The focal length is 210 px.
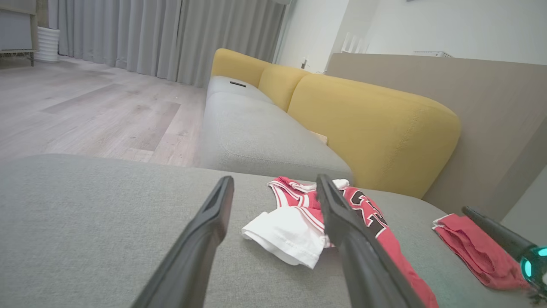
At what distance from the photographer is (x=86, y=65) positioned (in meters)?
2.641

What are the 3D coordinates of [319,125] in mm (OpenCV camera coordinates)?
(271, -166, 1243)

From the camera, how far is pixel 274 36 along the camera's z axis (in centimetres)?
350.8

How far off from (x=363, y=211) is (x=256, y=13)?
148.21 inches

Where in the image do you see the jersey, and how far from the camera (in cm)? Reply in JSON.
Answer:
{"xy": [299, 218], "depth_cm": 28.6}

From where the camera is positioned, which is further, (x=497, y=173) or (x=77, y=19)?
(x=77, y=19)

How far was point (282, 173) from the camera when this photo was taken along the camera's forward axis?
704mm

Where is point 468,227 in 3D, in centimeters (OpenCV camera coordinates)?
(41.7, 15.6, 42.5)

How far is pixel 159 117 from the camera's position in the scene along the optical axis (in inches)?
66.74

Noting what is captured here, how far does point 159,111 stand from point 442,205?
2047 mm

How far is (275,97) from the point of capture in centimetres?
204.0

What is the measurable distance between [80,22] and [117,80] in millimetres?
1338

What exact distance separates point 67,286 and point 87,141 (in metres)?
1.198

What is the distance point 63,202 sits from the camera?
25.5 centimetres

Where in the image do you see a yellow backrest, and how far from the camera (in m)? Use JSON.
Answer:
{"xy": [368, 129], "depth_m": 0.881}

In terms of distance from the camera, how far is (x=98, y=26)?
2.852 meters

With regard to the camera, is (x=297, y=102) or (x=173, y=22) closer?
(x=297, y=102)

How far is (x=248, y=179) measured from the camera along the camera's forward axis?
1.481ft

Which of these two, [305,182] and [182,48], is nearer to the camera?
[305,182]
